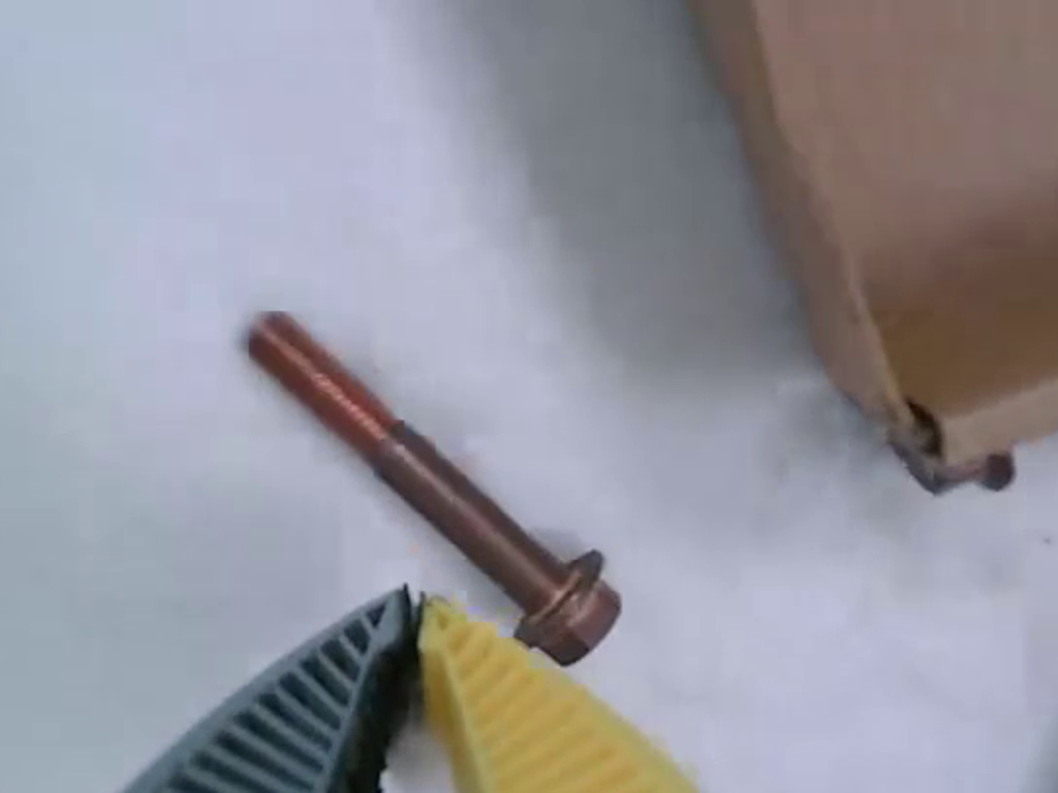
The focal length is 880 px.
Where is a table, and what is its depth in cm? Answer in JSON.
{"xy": [57, 216], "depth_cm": 13.6}
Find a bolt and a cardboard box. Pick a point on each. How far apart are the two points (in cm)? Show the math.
Bolt: at (409, 477), depth ≈ 13.9 cm
Cardboard box: at (897, 195), depth ≈ 12.6 cm
Difference in the image plane ≈ 8.1 cm
Depth difference = 13.9 − 12.6 = 1.3 cm
Distance = √(difference in the image plane² + depth difference²) = √(8.1² + 1.3²) = 8.2 cm
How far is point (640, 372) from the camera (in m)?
0.136
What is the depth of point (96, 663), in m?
0.161
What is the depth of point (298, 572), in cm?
15.1
